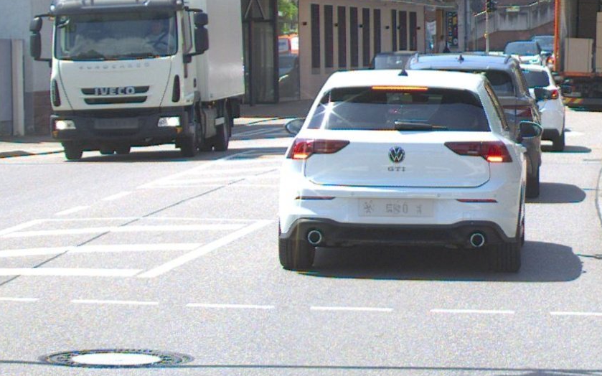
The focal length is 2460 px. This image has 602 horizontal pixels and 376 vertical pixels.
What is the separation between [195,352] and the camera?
12703mm

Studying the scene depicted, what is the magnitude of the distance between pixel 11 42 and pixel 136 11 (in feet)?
36.3

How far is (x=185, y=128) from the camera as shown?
3844cm

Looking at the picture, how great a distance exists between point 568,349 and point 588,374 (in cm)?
98

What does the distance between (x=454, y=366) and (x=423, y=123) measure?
196 inches

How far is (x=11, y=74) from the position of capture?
49563 mm

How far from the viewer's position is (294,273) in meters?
17.4

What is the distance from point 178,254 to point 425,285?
271 cm

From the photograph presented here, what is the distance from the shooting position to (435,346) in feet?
42.9

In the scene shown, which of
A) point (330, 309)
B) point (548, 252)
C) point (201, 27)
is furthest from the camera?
point (201, 27)

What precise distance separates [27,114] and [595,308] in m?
36.3

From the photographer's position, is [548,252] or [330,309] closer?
[330,309]

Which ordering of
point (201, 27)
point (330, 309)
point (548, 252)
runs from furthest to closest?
point (201, 27) > point (548, 252) > point (330, 309)

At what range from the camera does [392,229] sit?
1696 centimetres

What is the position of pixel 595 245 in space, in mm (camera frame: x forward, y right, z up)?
(20141, 2419, -470)

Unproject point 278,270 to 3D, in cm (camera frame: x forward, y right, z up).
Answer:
(1743, -16, -57)

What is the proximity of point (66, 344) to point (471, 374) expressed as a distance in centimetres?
231

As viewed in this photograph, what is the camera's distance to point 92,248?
19.1 m

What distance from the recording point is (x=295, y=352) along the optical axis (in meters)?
12.8

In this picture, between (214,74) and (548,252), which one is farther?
(214,74)

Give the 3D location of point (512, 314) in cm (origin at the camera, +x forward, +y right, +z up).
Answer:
(1469, 126, -75)

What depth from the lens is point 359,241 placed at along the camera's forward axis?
17.1 m
